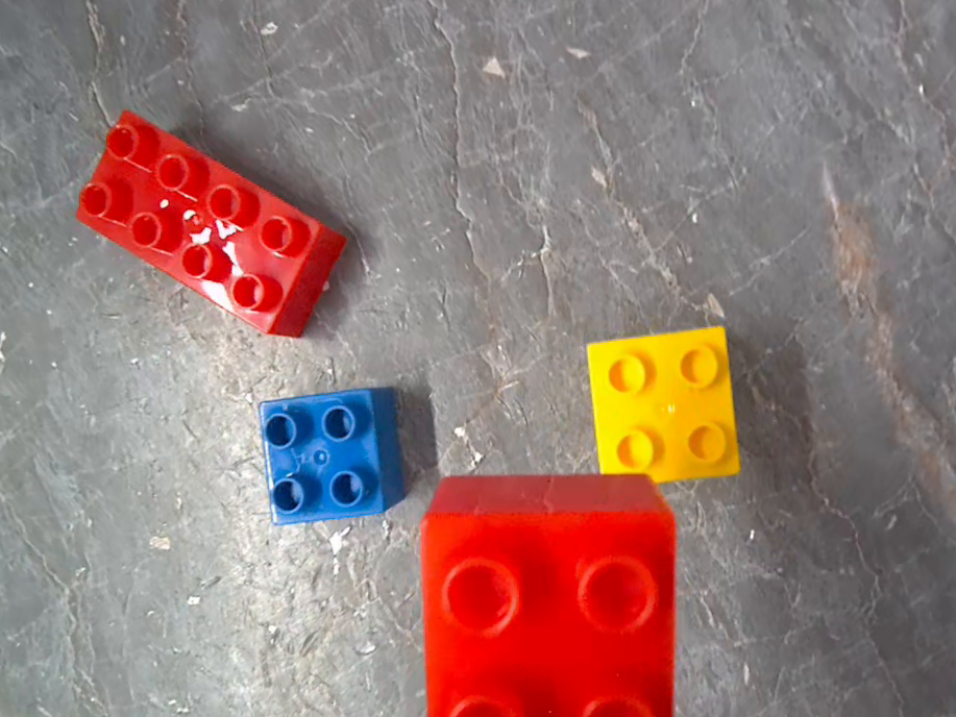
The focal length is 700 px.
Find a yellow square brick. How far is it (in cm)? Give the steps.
Pixel: (665, 426)
Opposite edges: (594, 415), (732, 400)
Size in the image = sqrt((732 - 594)^2 + (415 - 400)^2) = 139 px
Actual size: about 3.2 cm
Distance = focal length * actual size / size in the image = 700 * 3.2 / 139 = 16.1 cm
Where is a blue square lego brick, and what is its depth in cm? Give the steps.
Pixel: (332, 435)
Opposite edges: (325, 394), (339, 518)
Size in the image = sqrt((339 - 325)^2 + (518 - 394)^2) = 125 px
Actual size: about 3.1 cm
Distance = focal length * actual size / size in the image = 700 * 3.1 / 125 = 17.4 cm
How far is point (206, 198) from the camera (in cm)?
18.3
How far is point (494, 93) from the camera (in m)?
0.199
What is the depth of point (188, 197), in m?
0.189
